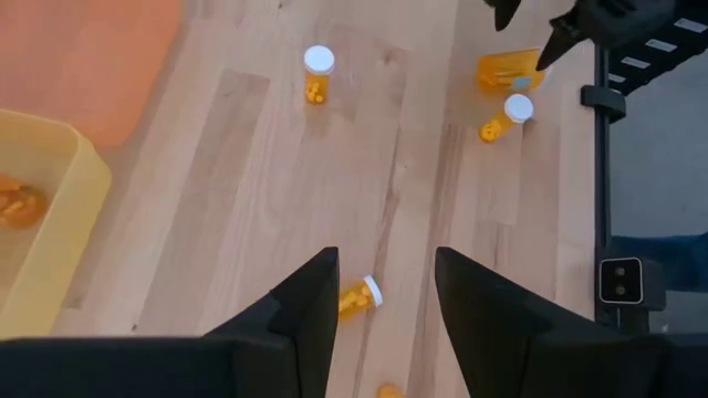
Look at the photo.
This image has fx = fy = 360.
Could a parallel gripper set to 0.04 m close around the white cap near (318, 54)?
yes
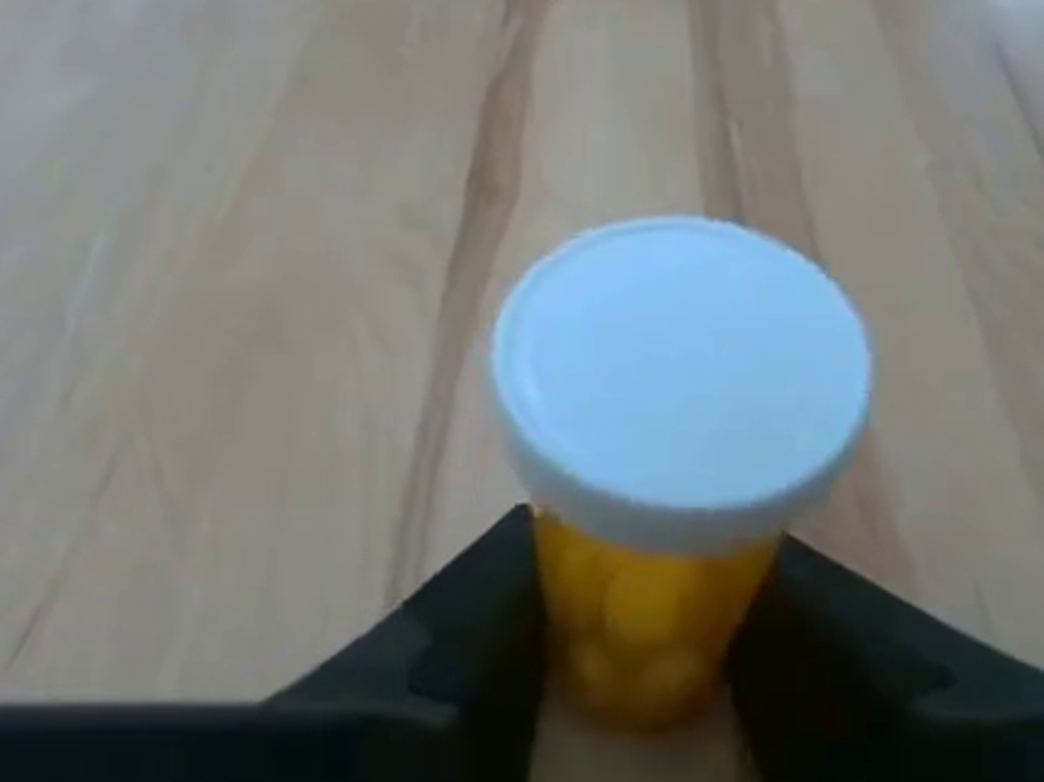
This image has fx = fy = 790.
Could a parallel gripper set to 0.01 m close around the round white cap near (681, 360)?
no
